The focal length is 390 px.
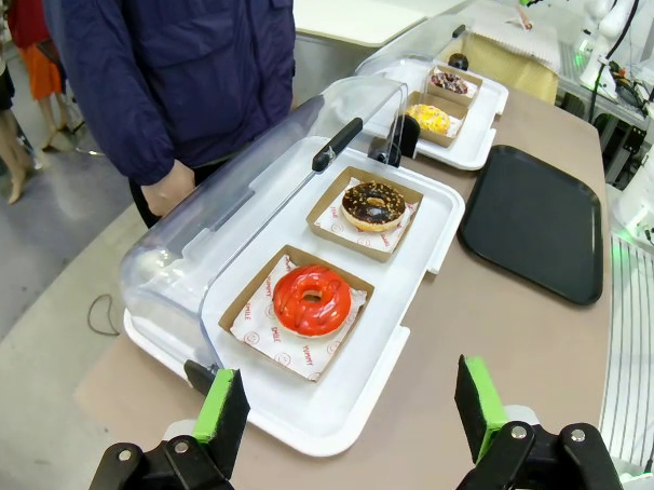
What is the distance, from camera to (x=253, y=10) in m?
0.55

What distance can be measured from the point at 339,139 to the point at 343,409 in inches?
11.04

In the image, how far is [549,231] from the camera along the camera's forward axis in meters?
0.60

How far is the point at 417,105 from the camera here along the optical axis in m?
0.79

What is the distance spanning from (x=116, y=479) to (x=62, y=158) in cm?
271.4

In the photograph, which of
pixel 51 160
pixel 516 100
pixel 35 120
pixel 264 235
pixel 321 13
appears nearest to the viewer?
pixel 264 235

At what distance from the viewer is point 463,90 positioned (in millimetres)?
828

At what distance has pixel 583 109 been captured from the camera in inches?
76.19

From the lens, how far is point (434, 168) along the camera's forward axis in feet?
2.25

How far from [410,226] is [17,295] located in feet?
6.06

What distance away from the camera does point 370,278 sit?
0.51 metres

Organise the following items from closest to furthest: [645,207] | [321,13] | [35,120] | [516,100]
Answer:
[645,207] → [516,100] → [321,13] → [35,120]

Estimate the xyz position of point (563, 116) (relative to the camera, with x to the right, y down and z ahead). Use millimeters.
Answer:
(666, -375, 923)

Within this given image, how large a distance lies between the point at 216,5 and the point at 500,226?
560 mm

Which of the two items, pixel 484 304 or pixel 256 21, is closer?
pixel 484 304

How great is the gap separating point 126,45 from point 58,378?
1.31 meters

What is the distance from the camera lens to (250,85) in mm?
613

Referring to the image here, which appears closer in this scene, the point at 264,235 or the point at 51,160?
the point at 264,235

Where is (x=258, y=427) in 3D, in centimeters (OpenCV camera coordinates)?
(-7.3, 19.3, 37.7)

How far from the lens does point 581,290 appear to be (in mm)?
522

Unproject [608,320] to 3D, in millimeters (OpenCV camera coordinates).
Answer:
(441, 110, 492)

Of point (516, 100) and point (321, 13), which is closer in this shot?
point (516, 100)

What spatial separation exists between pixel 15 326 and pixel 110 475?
6.038ft
